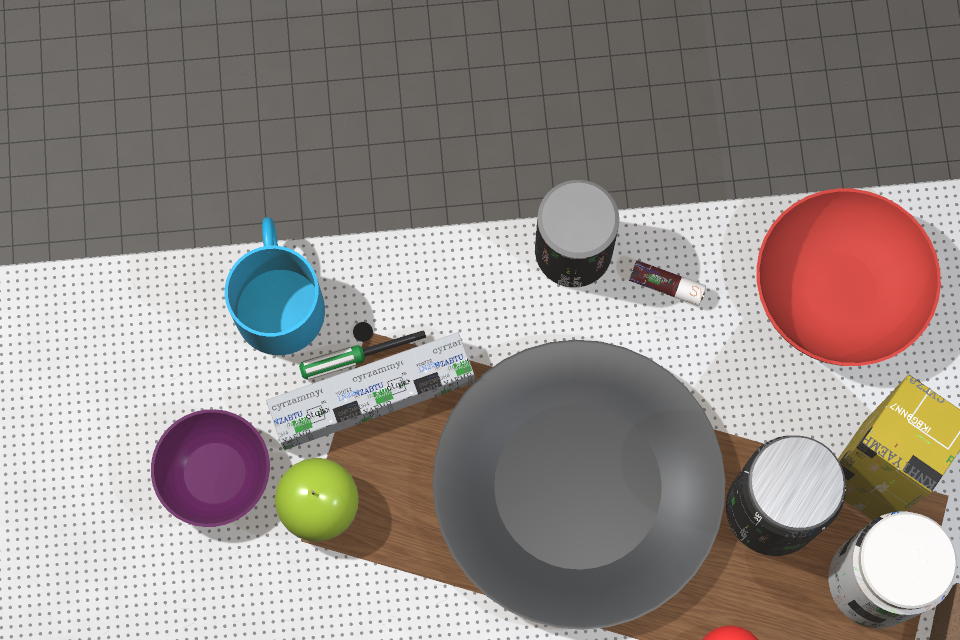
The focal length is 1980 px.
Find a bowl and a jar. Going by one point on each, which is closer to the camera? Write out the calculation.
Bowl: at (210, 468), depth: about 183.9 cm
Jar: at (893, 570), depth: about 166.6 cm
Comparison: 166.6 < 183.9
Answer: jar
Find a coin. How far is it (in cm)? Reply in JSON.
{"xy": [363, 331], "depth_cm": 187.1}
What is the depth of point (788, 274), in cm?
187.8
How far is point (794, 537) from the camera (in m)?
1.69
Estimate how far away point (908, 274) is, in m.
1.87
